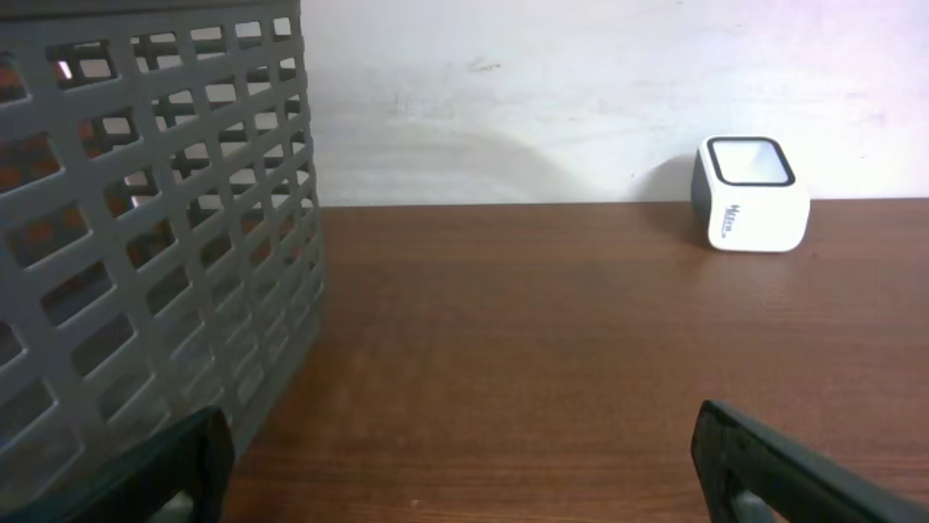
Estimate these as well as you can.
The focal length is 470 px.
Q: Where is the dark grey basket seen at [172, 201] left-right relative to the gripper fingers, and how far in metres? Number only. Count left as positive.
A: 0.118
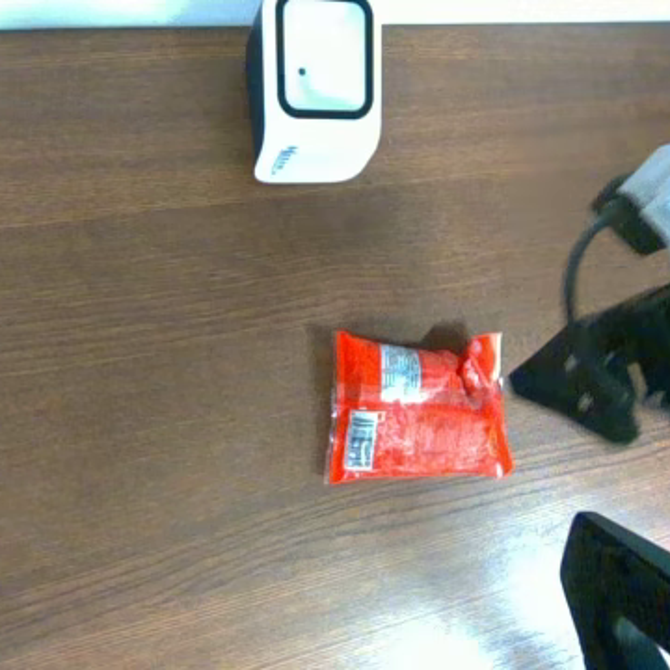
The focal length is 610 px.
Q: Where is the red packet left-right relative to the gripper fingers, and how far in metres? Number only. Positive means left.
A: -0.105
